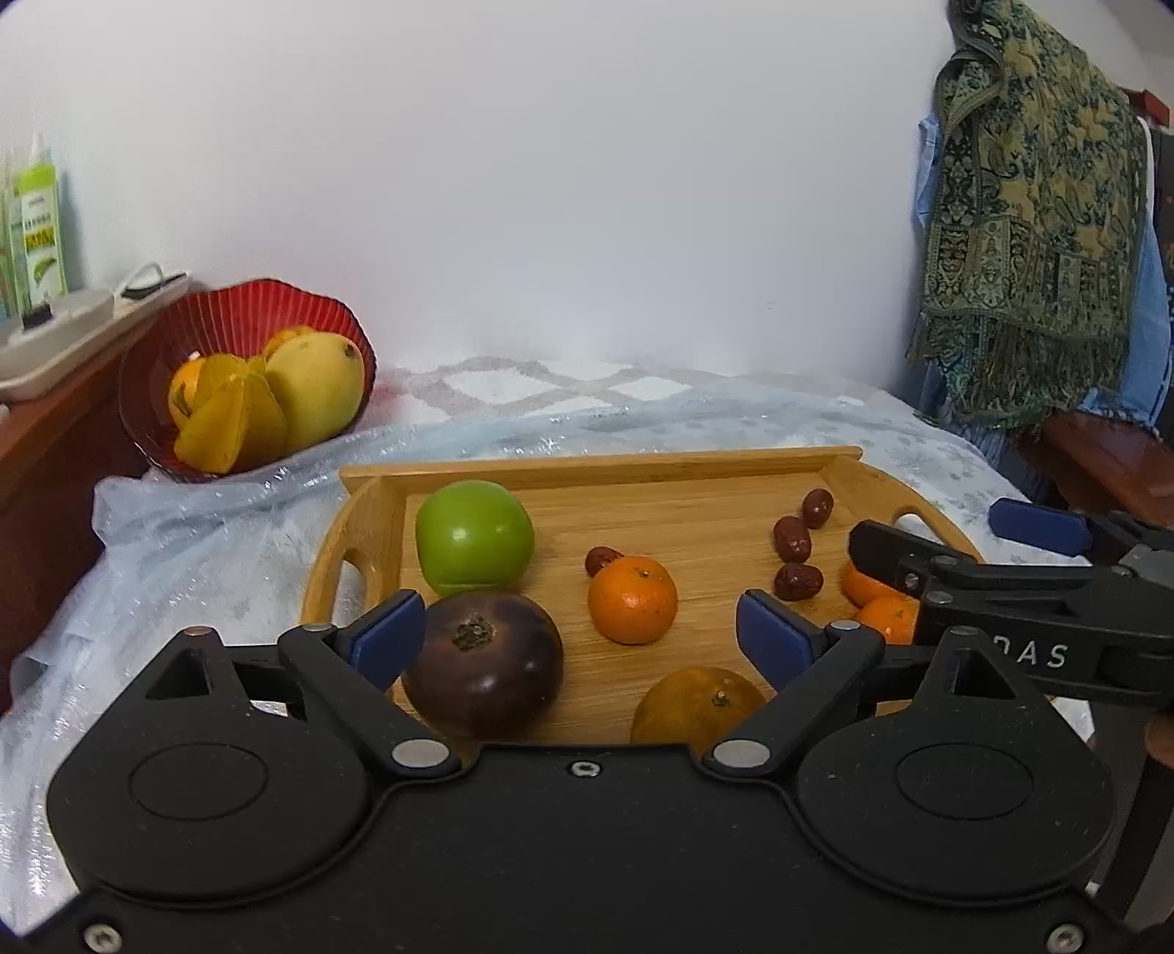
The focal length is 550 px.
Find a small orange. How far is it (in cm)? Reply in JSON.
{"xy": [633, 591], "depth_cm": 24.1}
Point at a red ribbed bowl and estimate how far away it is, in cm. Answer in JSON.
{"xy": [234, 319], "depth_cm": 40.9}
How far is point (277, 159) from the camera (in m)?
0.452
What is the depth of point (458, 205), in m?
0.528
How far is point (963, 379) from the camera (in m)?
0.557
